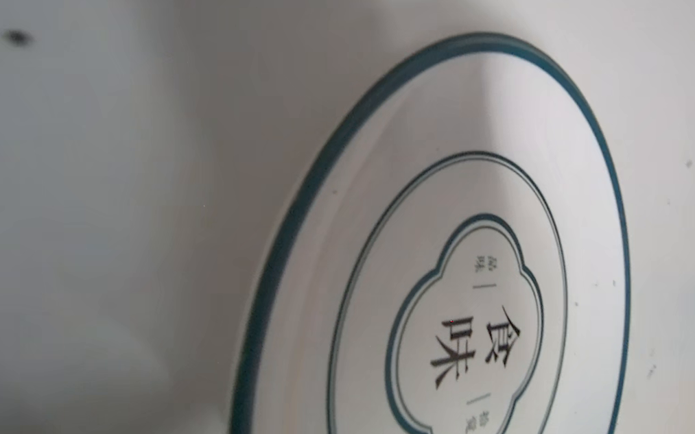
From where the picture was taken, pixel 173,117 is about 10.7 cm away.
The distance between the camera and pixel 112,122 comes out to 10.2 cm.
Straight-line distance, pixel 488,118 to pixel 662,118: 15.5 cm.
Pixel 173,117 and pixel 634,284 sit about 22.4 cm from each other.
Between pixel 10,339 and pixel 346,376, the more distant from the lens is pixel 346,376.
Relative to the camera, pixel 662,118 sits at a depth of 22.9 cm.
The direct distance between pixel 346,376 and pixel 10,339 works out to 6.7 cm.
Pixel 488,118 appears at a camera distance of 14.9 cm.
